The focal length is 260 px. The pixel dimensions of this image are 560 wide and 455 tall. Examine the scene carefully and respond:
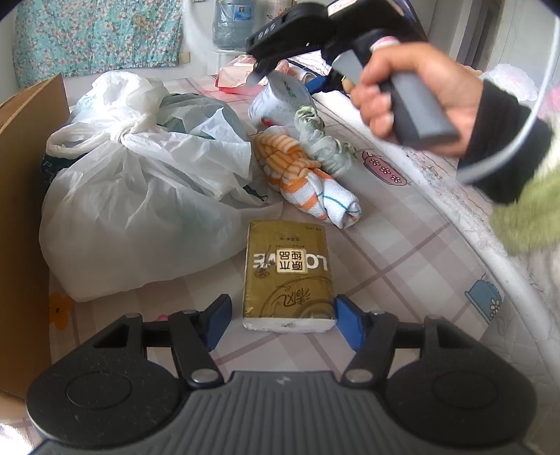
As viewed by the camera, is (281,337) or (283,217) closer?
(281,337)

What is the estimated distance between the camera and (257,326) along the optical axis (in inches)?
5.74

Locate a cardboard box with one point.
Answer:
(21, 210)

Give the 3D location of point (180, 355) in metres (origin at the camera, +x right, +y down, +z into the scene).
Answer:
(-0.031, 0.034, 0.068)

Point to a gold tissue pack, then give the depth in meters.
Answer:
(289, 277), 0.152 meters

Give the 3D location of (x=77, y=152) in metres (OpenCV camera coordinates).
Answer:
(-0.143, -0.061, 0.133)

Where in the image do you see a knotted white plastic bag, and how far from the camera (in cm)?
(140, 186), 13.9 cm

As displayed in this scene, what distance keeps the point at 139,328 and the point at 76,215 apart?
86 millimetres

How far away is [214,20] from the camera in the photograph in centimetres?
117.7

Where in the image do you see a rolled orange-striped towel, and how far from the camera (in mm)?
(301, 175), 208 mm

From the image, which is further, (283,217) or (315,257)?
(283,217)

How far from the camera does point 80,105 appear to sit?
6.23 inches

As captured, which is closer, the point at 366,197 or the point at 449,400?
the point at 449,400

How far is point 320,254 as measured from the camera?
16.6cm

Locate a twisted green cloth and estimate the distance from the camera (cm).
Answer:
(322, 144), 23.2 cm

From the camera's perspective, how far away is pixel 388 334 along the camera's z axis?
0.081 m

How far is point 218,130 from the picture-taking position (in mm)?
161

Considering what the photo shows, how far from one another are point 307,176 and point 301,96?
0.132 metres

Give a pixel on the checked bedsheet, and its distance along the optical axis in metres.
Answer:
(403, 266), 0.204 metres

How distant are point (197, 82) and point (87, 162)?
1.458 feet

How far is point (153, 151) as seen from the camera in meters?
0.138

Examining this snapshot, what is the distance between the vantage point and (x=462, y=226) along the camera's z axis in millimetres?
254

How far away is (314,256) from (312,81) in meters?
0.224
